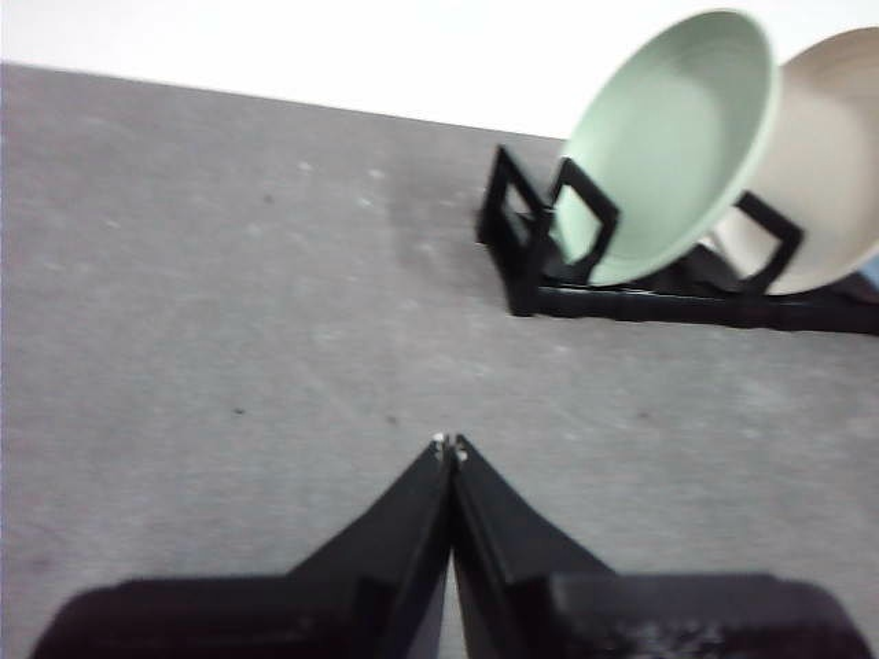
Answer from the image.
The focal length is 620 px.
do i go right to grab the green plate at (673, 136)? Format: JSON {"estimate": true}
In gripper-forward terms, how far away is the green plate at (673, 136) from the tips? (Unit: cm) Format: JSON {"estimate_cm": 34.9}
